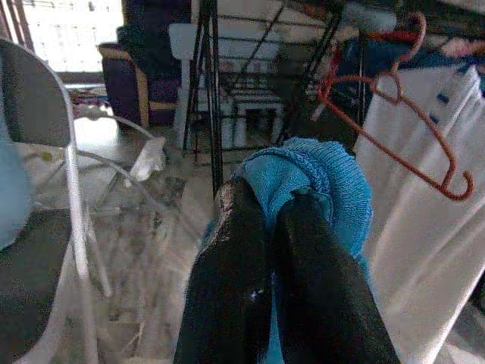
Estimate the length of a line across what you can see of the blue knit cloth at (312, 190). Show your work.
Physical size: about 4.1 cm
Opposite edges: (244, 162), (371, 215)
Size in pixels = sqrt((371 - 244)^2 + (215 - 162)^2) = 138 px
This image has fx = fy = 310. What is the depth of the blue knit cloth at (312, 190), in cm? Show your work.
Depth = focal length * physical size / size in pixels = 310 * 4.1 / 138 = 9.2 cm
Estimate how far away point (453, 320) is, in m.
0.622
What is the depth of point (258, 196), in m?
0.076
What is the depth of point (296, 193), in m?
0.081
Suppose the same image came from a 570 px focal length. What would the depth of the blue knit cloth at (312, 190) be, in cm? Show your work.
Depth = focal length * physical size / size in pixels = 570 * 4.1 / 138 = 16.9 cm
